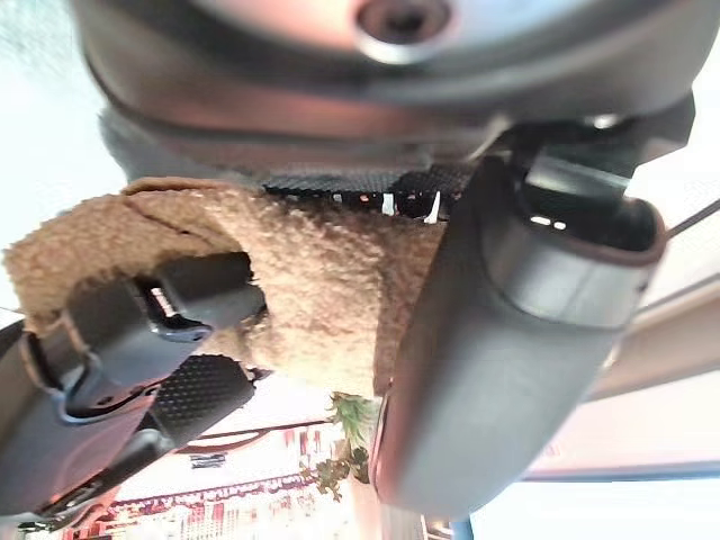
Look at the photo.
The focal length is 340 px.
pixel 367,243 distance to camera ... 9.5 centimeters
distance camera to pixel 59,483 ... 11.6 centimeters
nearest pick (pixel 577,359, pixel 138,255) ... pixel 577,359
extra camera distance pixel 161,182 compared to pixel 471,276 ... 3.8 centimeters
pixel 307,309 camera depth ... 10.0 centimeters
